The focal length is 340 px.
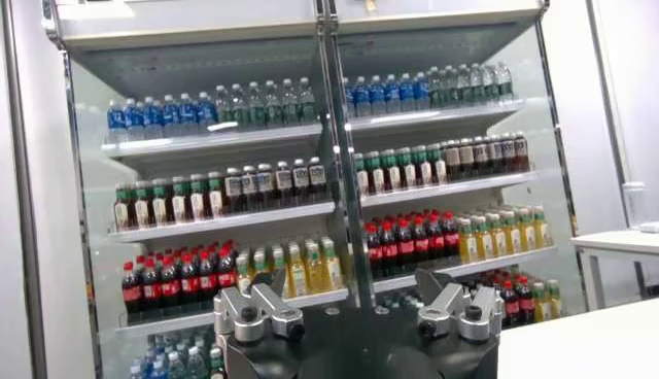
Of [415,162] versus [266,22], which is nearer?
[266,22]

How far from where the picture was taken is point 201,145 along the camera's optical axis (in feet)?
4.597

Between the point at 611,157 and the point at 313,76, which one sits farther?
the point at 611,157

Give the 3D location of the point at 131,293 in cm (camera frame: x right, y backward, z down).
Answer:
(-75.9, -128.7, 37.4)

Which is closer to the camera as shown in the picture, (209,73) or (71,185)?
(209,73)

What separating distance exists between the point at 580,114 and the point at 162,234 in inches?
103.02

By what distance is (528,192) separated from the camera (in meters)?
1.680

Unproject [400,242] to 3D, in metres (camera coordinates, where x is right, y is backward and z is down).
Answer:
(0.303, -1.468, 0.205)

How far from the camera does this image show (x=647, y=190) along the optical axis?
7.569 ft

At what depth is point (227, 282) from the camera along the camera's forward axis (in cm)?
134.1

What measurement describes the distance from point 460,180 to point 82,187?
4.999ft

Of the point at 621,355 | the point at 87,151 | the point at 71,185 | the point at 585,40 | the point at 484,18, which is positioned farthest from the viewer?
the point at 585,40

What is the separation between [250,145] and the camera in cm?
152.3

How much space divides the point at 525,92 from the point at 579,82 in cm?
106.0

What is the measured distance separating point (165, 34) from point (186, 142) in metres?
0.406

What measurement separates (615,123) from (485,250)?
162.3 centimetres

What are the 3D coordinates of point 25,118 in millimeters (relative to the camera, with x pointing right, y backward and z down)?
(-1586, -1752, -395)

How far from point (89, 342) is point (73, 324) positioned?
12.4cm

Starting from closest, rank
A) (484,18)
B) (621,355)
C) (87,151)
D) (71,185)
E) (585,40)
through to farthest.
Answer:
(621,355) < (87,151) < (484,18) < (71,185) < (585,40)

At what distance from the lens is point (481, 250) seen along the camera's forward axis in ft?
4.959

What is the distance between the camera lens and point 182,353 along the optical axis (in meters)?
1.305

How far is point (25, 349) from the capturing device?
174.3cm

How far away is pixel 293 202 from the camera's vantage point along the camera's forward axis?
56.94 inches
